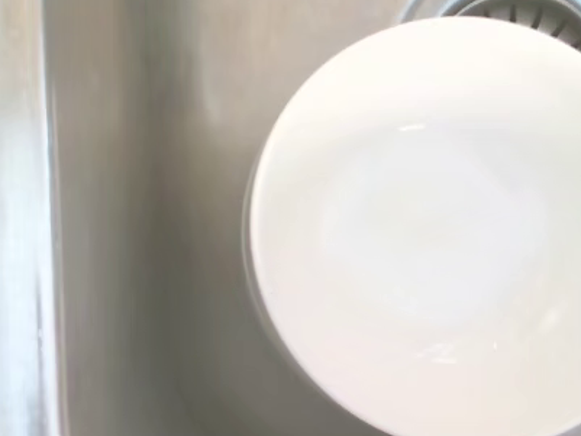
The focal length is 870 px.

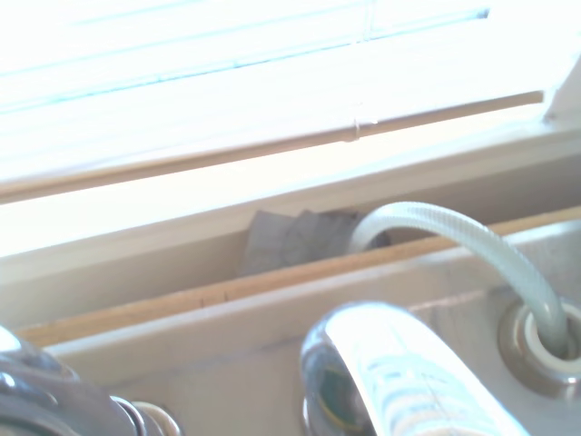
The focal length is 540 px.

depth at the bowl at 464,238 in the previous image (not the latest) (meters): 0.352
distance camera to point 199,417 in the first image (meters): 0.420
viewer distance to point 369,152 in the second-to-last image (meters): 0.344
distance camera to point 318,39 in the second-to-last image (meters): 0.431
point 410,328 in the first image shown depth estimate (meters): 0.345
